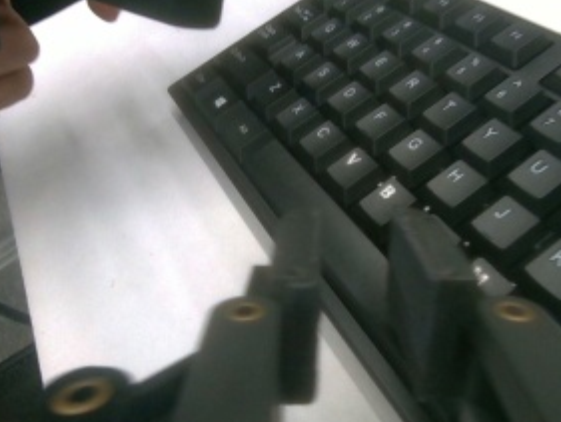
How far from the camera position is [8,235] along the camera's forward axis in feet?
3.97

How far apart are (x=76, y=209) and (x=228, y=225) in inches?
3.21

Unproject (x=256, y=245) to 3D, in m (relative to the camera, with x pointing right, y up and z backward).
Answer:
(-0.009, -0.013, -0.165)

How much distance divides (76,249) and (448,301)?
171mm

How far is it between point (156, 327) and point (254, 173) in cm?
6.5

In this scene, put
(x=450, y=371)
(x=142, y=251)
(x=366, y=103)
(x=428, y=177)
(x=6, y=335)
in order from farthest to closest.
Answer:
(x=6, y=335) > (x=142, y=251) > (x=366, y=103) > (x=428, y=177) > (x=450, y=371)

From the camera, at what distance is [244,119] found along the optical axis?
0.18 meters

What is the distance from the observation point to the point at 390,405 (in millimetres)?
117

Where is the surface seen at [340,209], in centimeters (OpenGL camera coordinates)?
(1.9, 0.1, -13.8)

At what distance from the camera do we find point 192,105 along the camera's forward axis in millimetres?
201

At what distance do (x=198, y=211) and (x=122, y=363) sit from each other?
0.209 ft

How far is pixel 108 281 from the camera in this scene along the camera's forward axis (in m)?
0.18

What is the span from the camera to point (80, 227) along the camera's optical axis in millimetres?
201

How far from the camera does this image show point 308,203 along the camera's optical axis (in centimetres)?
14.5

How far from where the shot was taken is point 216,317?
0.07 meters

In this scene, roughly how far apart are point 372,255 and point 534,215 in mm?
46

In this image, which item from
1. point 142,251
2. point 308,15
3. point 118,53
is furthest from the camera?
point 118,53

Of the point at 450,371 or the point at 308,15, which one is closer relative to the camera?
the point at 450,371

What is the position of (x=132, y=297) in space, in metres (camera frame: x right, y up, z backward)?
(-0.056, -0.033, -0.170)

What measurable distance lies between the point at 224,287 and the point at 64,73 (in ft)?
0.69

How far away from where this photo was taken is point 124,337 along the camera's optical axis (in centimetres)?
16.1

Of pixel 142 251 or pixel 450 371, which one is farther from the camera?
pixel 142 251

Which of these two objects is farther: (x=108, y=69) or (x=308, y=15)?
(x=108, y=69)
